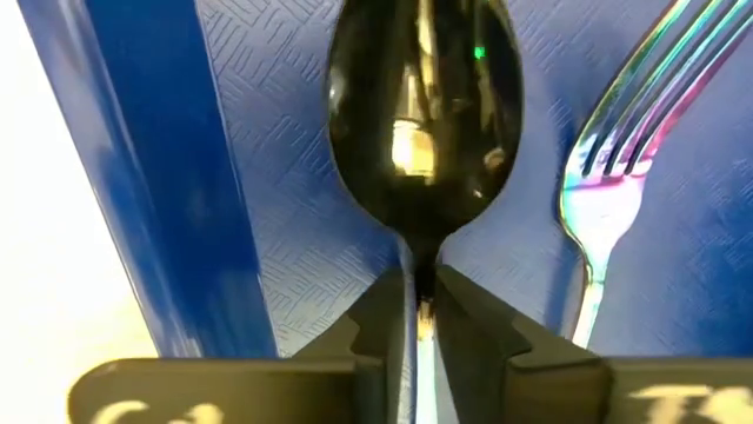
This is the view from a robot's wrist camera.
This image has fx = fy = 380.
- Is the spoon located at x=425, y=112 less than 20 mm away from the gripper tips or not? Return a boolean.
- false
